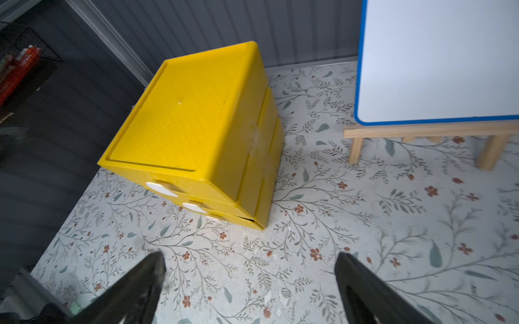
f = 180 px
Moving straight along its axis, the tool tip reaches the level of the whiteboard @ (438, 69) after 18.5 centimeters.
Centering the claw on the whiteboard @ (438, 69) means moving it 22.9 centimeters to the right and 8.0 centimeters up.
